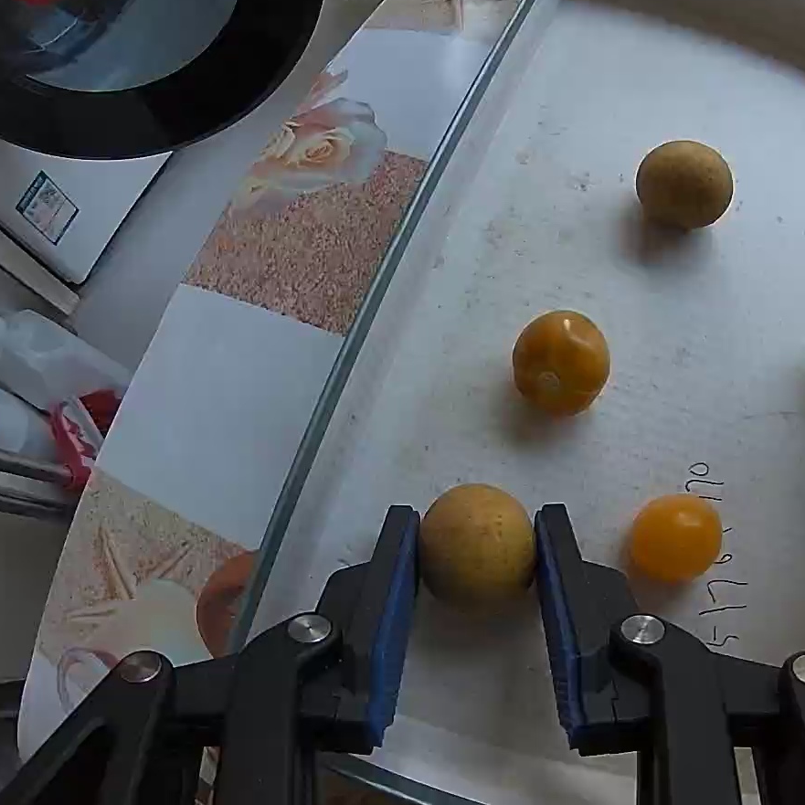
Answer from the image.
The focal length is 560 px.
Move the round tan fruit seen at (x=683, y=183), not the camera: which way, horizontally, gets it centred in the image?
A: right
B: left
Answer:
B: left
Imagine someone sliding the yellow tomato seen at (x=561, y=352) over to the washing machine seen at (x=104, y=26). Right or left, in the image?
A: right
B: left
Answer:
B: left
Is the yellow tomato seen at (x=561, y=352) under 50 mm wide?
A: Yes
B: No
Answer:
A: Yes
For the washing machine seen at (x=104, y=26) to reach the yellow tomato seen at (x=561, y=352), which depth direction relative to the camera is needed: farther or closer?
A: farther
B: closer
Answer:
B: closer
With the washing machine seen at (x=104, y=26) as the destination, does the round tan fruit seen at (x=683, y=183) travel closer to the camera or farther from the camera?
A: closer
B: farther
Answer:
B: farther
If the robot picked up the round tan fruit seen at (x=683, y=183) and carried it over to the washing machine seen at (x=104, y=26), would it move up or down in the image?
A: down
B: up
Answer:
B: up
